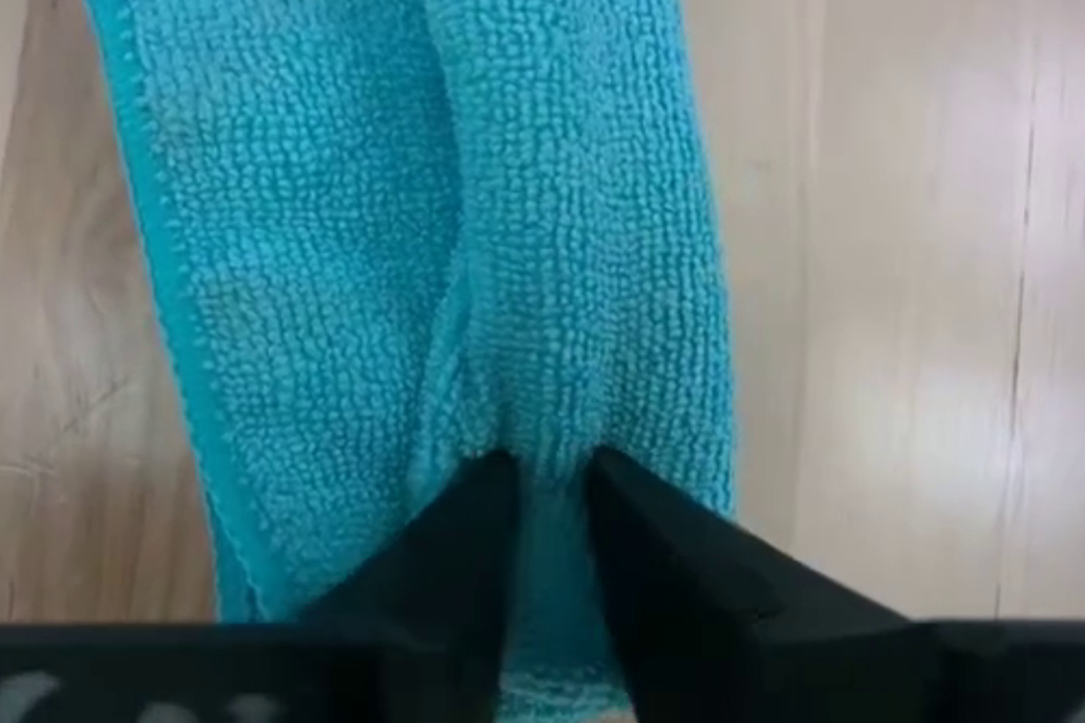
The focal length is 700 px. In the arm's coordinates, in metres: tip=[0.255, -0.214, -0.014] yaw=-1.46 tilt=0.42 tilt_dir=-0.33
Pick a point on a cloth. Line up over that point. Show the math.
Cloth: pixel (553, 496)
Where the gripper would land: (542, 484)
Error right in the picture ≈ -0.002 m
Error up in the picture ≈ 0.000 m
Picture right, in the arm's axes = (cos(yaw), sin(yaw)) = (cos(-1.46), sin(-1.46)) = (0.111, -0.994)
Picture up, in the arm's axes = (-sin(yaw), cos(yaw)) = (0.994, 0.111)
Move = error right × picture right + error up × picture up = -0.002 × (0.111, -0.994) + 0.000 × (0.994, 0.111) = (0.000, 0.002) m
Target = tip + move = (0.255, -0.214) + (0.000, 0.002) = (0.255, -0.212) m
Length of the move = √(0.000² + 0.002²) = 0.002 m
Already lined up (within 0.02 m)? 0.002 < 0.02, so yes
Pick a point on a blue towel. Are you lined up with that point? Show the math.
Blue towel: pixel (542, 408)
Where the gripper would land: (542, 484)
Error right in the picture ≈ -0.004 m
Error up in the picture ≈ 0.012 m
Picture right, in the arm's axes = (cos(yaw), sin(yaw)) = (cos(-1.46), sin(-1.46)) = (0.111, -0.994)
Picture up, in the arm's axes = (-sin(yaw), cos(yaw)) = (0.994, 0.111)
Move = error right × picture right + error up × picture up = -0.004 × (0.111, -0.994) + 0.012 × (0.994, 0.111) = (0.011, 0.005) m
Target = tip + move = (0.255, -0.214) + (0.011, 0.005) = (0.266, -0.209) m
Length of the move = √(0.011² + 0.005²) = 0.012 m
Lined up (within 0.02 m)? 0.012 < 0.02, so yes
